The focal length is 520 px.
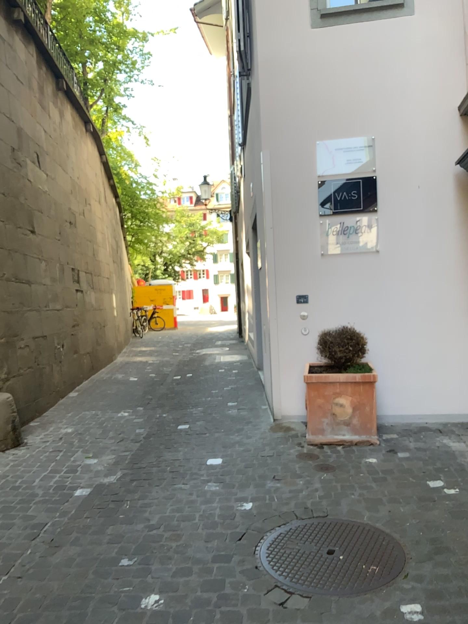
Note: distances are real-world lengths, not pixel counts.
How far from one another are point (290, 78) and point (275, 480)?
3453 mm

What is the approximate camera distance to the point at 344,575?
233 centimetres

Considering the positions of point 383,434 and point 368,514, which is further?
point 383,434

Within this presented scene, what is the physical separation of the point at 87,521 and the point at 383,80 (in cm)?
417

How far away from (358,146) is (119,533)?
3.61m

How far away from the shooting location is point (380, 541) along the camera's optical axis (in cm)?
261

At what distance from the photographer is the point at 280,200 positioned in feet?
15.5

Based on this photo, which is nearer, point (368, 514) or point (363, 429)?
point (368, 514)

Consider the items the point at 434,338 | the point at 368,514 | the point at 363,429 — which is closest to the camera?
the point at 368,514

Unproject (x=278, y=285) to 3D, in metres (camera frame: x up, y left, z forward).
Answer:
(0.23, -0.39, 4.75)

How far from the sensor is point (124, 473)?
3762mm

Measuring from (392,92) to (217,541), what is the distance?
389cm

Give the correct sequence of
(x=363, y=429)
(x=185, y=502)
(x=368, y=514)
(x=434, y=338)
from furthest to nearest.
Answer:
(x=434, y=338) > (x=363, y=429) > (x=185, y=502) > (x=368, y=514)

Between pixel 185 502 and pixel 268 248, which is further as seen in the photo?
pixel 268 248

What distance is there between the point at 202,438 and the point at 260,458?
28.9 inches

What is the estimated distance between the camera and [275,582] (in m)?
2.30

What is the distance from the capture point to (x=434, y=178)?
177 inches

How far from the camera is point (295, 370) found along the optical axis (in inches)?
185

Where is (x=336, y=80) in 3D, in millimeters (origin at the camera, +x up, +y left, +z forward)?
(2032, -897, 4641)

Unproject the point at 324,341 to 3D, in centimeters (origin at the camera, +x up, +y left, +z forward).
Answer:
(-25, -70, 414)

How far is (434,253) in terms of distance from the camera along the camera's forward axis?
4.52m

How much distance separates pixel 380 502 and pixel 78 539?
5.60ft

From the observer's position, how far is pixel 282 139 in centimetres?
472
